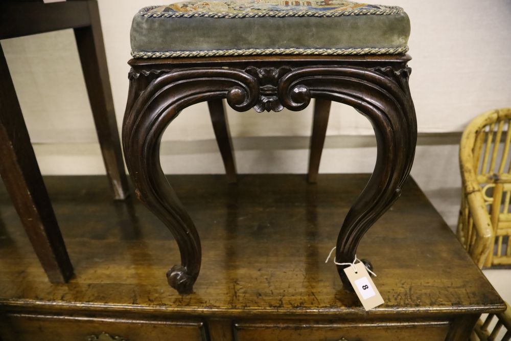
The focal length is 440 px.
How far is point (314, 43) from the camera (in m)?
0.560
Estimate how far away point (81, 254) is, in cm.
81.2
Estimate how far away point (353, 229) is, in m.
0.670
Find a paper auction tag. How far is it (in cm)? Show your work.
Position in the image: (364, 286)
Edges: (351, 265), (375, 306)
Size in pixels = √((375 - 351)² + (306 - 265)²) = 48 px
Physical size ≈ 7.2 cm
Distance from the camera = focal length · physical size / size in pixels = 440 · 7.2 / 48 = 66.0 cm
